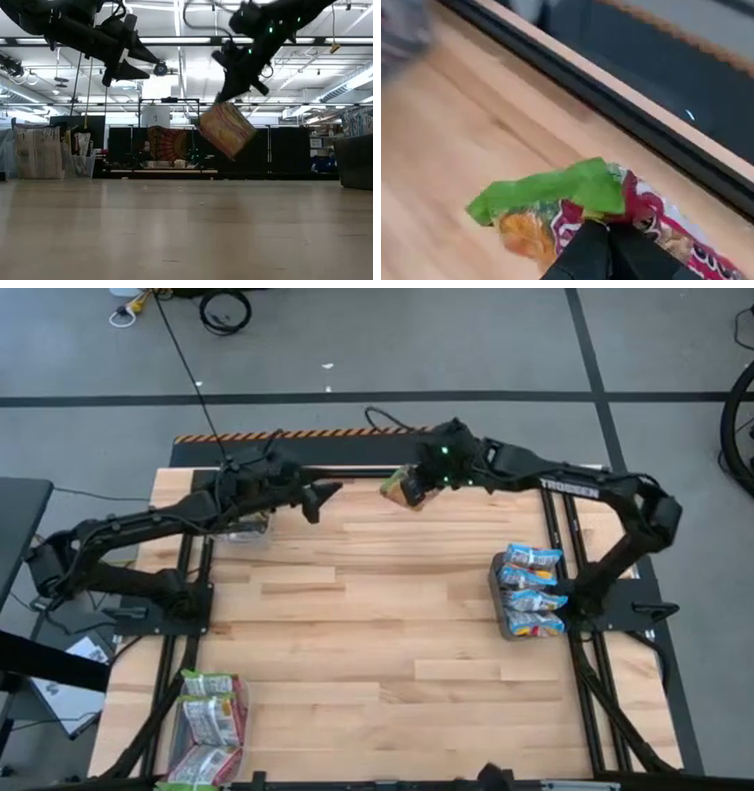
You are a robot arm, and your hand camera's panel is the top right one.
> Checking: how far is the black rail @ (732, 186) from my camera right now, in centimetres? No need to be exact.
Its depth is about 29 centimetres.
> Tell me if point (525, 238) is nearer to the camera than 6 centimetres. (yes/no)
no
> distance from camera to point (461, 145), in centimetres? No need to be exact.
Roughly 37 centimetres from the viewpoint.
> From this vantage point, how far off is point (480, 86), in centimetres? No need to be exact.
That's 40 centimetres.
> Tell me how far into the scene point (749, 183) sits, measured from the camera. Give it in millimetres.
Roughly 284 millimetres.
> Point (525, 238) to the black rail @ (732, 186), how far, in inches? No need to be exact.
~8 inches
